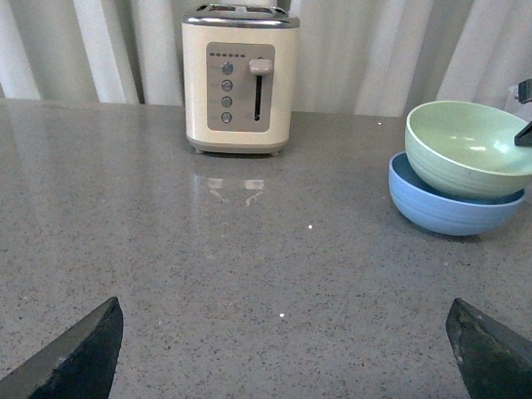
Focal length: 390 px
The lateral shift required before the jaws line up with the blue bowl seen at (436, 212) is 17 centimeters to the right.
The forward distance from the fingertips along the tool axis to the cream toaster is 44 centimeters.
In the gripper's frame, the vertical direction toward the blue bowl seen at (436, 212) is down.
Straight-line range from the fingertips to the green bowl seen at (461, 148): 42 centimeters.
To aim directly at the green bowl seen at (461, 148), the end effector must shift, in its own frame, down.
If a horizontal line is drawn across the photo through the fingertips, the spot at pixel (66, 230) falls above it.
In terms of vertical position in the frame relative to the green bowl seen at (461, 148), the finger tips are further down.
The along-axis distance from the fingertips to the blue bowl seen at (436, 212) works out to 25 centimeters.
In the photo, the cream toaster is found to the left of the gripper.
